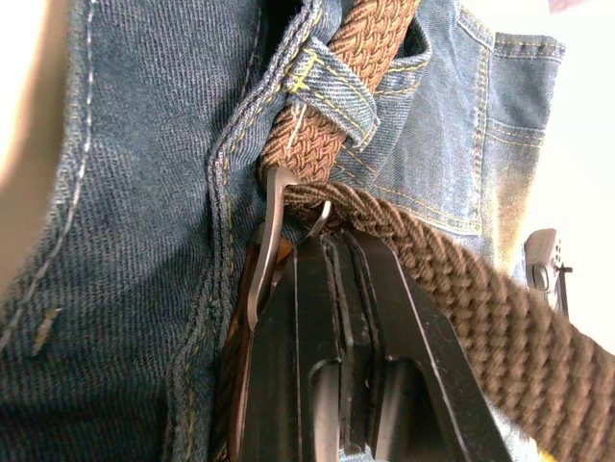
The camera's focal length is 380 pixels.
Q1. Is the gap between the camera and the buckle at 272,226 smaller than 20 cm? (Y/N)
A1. Y.

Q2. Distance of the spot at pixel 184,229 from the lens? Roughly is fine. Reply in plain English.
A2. Roughly 9 cm from the viewpoint.

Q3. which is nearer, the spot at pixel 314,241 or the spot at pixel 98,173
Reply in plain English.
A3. Pretty sure it's the spot at pixel 98,173.

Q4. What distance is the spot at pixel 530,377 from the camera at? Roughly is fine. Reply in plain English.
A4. I'd estimate 7 cm.

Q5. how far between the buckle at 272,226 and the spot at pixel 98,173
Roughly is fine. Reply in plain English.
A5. Somewhere around 4 cm.

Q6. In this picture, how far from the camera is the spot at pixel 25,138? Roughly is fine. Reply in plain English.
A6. Roughly 7 cm from the viewpoint.

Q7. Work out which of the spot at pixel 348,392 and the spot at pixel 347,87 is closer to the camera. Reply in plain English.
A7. The spot at pixel 348,392 is closer to the camera.

